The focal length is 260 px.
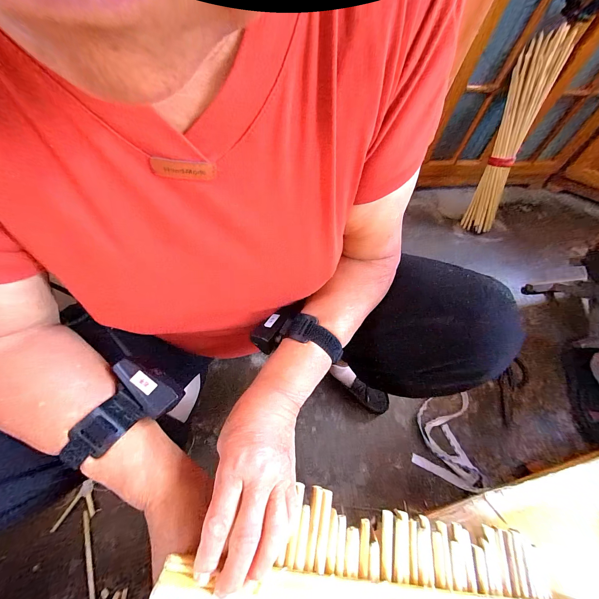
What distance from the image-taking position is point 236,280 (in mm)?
249

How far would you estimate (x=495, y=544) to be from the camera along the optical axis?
290 millimetres

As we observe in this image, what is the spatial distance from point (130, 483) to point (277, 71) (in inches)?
13.26

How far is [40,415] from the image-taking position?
221 mm

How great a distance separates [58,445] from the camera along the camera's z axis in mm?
225

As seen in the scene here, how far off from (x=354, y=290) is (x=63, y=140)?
269 millimetres

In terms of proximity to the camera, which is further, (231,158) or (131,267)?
(131,267)

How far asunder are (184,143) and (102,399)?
24.1cm

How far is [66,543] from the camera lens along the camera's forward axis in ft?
1.604

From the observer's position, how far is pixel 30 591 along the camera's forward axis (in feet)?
1.446

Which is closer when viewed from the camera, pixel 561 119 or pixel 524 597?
pixel 524 597

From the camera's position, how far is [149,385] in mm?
260

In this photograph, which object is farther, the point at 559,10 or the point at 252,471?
the point at 559,10

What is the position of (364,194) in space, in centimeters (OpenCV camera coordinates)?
(5.7, -9.2, 22.8)

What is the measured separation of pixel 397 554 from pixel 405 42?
1.378ft

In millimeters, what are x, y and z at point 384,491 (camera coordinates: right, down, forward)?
(179, 403, 544)

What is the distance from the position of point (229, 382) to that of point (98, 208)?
0.555 metres

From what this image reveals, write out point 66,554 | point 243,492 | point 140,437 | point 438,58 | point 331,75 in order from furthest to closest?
point 66,554, point 140,437, point 243,492, point 438,58, point 331,75

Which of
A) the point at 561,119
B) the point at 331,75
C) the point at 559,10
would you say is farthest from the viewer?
the point at 561,119

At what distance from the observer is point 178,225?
195 mm

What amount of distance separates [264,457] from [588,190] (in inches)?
63.87

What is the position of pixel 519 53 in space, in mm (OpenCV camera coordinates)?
(616, -690, 726)

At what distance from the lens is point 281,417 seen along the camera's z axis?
10.13 inches
